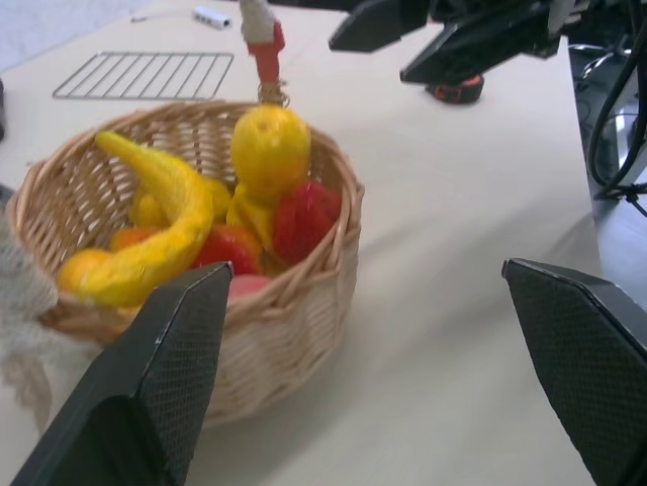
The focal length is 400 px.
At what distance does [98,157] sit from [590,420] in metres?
0.296

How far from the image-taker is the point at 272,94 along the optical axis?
26.1 cm

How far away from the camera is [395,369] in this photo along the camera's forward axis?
0.254m

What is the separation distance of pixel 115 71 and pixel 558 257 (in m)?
0.636

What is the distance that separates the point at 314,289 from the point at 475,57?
13.6cm

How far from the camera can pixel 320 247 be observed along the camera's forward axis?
0.187 meters

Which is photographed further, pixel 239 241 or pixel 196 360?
pixel 239 241

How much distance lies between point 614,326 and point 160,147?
0.951 ft

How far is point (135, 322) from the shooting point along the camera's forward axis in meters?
0.068

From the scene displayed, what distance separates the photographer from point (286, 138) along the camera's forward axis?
238 mm

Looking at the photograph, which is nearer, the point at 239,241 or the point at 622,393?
the point at 622,393

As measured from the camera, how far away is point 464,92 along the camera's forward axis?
49.9cm

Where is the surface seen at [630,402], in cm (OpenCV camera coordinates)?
(4.8, 2.5, 6.1)

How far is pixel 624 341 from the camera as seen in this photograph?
0.063 m

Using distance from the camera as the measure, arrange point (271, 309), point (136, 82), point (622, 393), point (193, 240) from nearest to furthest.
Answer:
point (622, 393)
point (271, 309)
point (193, 240)
point (136, 82)

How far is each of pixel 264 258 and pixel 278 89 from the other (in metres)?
0.112

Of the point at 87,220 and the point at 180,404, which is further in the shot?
the point at 87,220

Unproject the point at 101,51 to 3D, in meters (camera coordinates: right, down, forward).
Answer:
(-0.367, -0.320, 0.651)

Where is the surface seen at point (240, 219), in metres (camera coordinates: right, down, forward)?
(-0.057, -0.017, 0.273)

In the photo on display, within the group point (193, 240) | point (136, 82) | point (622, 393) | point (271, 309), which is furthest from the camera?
point (136, 82)

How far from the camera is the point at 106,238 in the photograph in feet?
0.909

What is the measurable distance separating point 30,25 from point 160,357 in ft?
2.388

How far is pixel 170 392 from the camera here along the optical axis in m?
0.064
